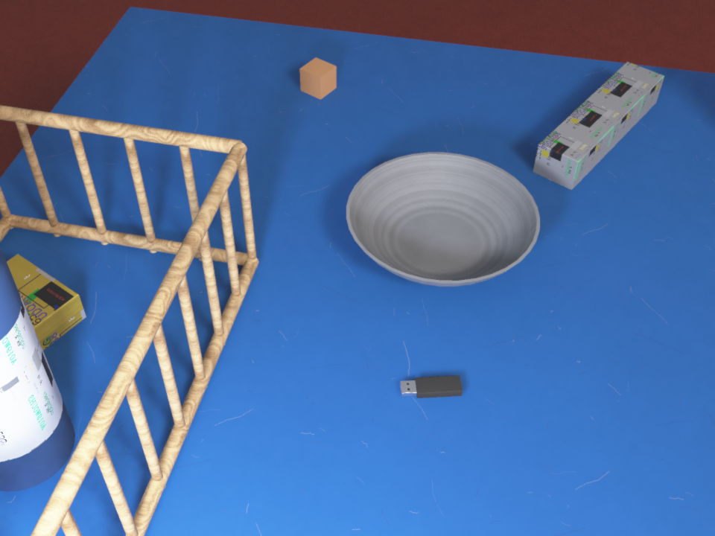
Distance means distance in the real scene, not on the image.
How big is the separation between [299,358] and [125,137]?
22.7cm

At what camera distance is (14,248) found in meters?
0.789

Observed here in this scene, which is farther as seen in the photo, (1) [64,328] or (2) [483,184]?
(2) [483,184]

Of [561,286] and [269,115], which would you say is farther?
[269,115]

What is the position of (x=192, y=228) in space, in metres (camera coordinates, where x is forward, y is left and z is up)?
(0.606, 0.117, 0.028)

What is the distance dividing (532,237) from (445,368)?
14.6 centimetres

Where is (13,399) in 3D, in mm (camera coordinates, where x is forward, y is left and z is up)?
(555, 222, -85)

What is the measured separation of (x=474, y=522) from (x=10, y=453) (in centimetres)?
32.4

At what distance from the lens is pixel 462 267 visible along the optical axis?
772 millimetres

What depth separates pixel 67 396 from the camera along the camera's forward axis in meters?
0.675

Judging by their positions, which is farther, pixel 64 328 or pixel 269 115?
pixel 269 115

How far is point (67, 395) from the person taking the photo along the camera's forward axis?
675 mm

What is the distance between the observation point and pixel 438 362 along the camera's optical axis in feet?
2.302

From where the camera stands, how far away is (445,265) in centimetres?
77.3

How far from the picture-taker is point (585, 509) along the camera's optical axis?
61.2 cm

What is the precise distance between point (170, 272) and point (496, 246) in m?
0.330

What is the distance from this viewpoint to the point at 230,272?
28.04 inches
